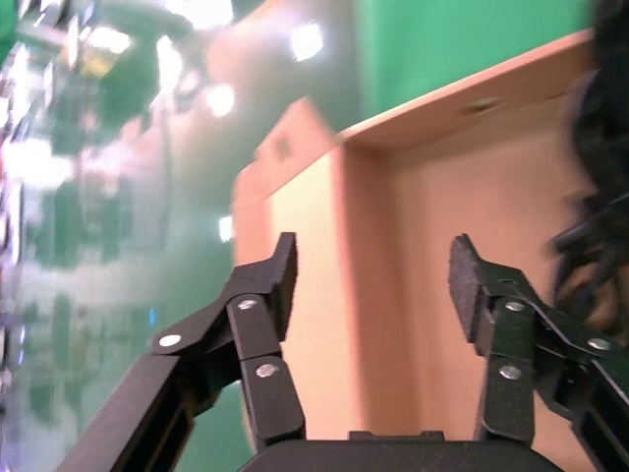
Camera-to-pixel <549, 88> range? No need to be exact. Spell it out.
Two hundred twenty-nine millimetres
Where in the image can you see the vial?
Not in this picture
